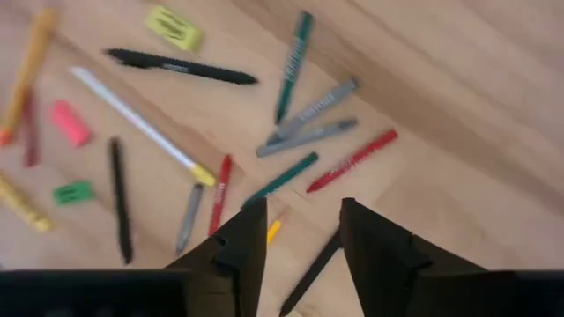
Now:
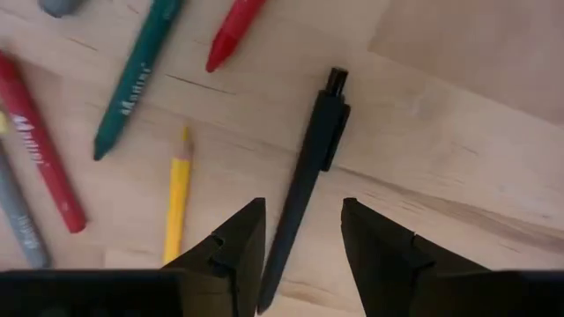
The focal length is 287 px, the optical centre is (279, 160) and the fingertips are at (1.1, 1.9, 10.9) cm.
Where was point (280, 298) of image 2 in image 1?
[295, 312]
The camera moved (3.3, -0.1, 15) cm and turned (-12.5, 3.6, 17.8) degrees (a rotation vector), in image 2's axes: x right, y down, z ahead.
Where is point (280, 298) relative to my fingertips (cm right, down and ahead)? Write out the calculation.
Same point in image 1: (295, 312)
Lens distortion: small
Without the rotation = (295, 312) rotated by (12.5, -3.6, -17.8) degrees = (309, 231)
Parallax in y = 231 − 298 = -67 px
Pixels from centre = 231 − 160 = 71 px
Depth = (focal length × move down − pixels from centre × move ahead) ÷ parallax = (287 × (-0.1) − 71 × 15) ÷ (-67) = (-28.7 − 1065) ÷ (-67) = -1093.7 ÷ (-67) = 16.3 cm
Right of the camera = (x − centre x) × depth ÷ focal length = (280 − 279) × 16.3 ÷ 287 = 0.1 cm
Down from the camera = (y − centre y) × depth ÷ focal length = (298 − 160) × 16.3 ÷ 287 = 7.8 cm
From the fingertips = (right, down, depth) − fingertips = (0.1, 7.8, 16.3) − (1.1, 1.9, 10.9) = (-1.0, 5.9, 5.4) cm
Is that point where the fingertips would close? no
